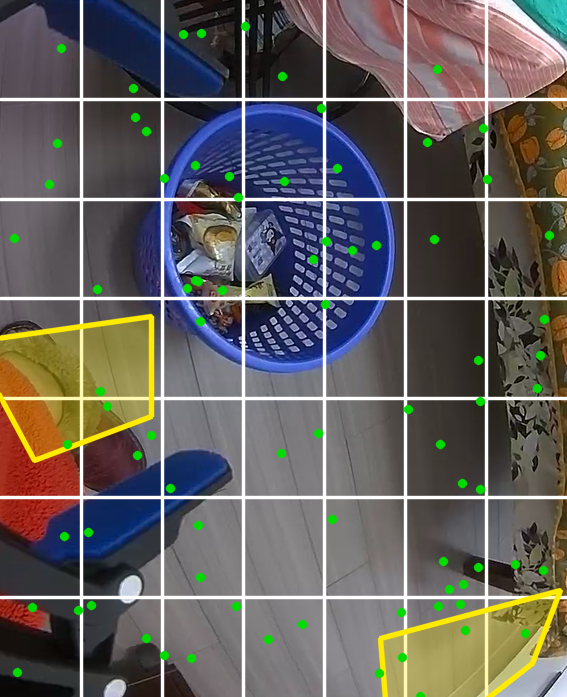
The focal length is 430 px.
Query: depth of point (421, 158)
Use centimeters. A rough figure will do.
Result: 82 cm.
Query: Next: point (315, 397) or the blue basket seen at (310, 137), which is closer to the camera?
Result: The blue basket seen at (310, 137) sits closer.
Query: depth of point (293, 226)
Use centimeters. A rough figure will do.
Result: Roughly 56 cm.
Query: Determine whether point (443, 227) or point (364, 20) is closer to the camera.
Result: Point (364, 20).
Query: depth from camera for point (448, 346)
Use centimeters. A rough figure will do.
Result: Depth: 89 cm.
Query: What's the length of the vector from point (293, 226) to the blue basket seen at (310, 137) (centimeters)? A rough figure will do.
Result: They're about 16 cm apart.
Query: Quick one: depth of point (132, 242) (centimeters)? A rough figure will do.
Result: Maybe 56 cm.
